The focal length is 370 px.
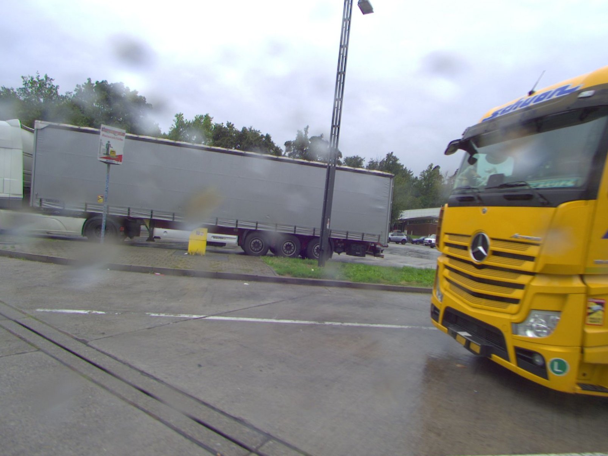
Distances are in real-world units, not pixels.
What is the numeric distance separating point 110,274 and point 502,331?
772 centimetres

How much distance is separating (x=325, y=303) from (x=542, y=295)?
4.38 metres

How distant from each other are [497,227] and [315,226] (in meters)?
11.0

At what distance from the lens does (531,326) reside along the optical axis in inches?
155

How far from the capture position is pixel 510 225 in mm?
4260

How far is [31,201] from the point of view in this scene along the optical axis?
12965mm

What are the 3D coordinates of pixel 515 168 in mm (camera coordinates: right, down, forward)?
(3354, -908, 6027)

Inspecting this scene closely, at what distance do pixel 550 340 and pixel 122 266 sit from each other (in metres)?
8.51

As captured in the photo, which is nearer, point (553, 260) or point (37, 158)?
point (553, 260)

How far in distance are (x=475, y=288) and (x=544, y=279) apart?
3.13ft

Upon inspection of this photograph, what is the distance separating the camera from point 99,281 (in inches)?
293

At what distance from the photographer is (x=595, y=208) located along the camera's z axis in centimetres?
356

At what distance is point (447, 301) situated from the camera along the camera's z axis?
17.2 feet

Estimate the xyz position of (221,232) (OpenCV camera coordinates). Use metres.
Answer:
(-3.34, 0.17, 15.06)

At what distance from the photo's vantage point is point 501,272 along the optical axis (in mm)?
4339

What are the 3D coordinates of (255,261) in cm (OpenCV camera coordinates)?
(-155, 104, 1193)

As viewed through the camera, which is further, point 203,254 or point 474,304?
point 203,254

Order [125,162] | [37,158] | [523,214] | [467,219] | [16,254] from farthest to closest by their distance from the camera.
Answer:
1. [37,158]
2. [125,162]
3. [16,254]
4. [467,219]
5. [523,214]

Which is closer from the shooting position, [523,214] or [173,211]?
[523,214]

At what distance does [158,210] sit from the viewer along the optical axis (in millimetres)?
13882

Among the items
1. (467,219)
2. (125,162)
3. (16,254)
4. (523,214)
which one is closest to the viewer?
(523,214)

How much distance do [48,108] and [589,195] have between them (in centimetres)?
3749

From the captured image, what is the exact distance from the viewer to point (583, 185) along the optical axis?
373cm
